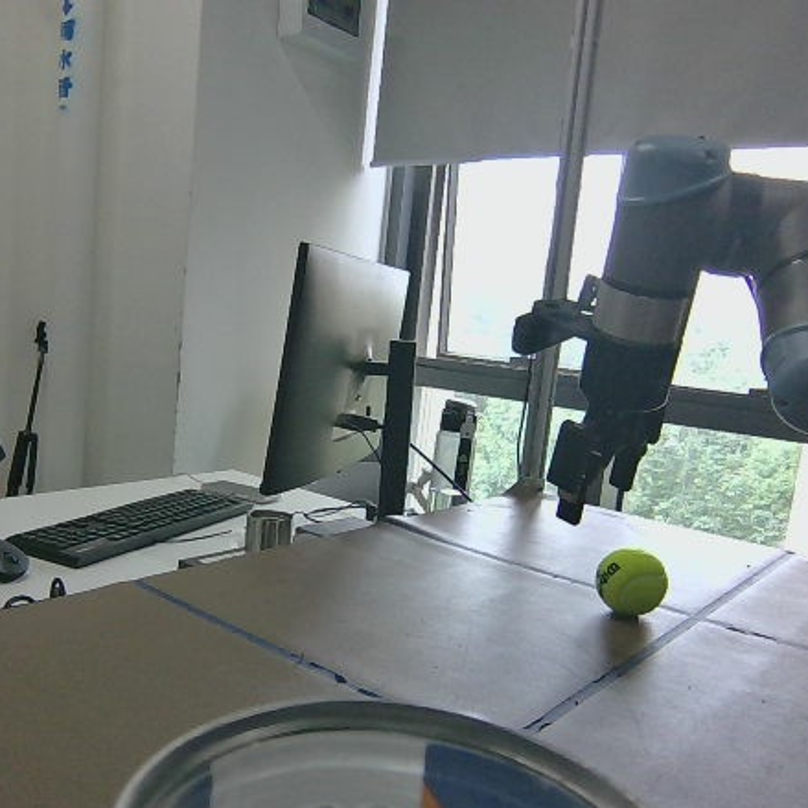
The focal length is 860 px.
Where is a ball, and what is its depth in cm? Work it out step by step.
Location: (630, 575)
Endpoints: (631, 549), (631, 615)
Apparent size = 615 − 549 = 66 px
Physical size ≈ 6.4 cm
Distance from the camera = focal length × physical size ÷ apparent size = 860 × 6.4 ÷ 66 = 83.4 cm
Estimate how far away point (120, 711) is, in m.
0.570
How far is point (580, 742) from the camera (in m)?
0.581
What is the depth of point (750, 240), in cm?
64.7
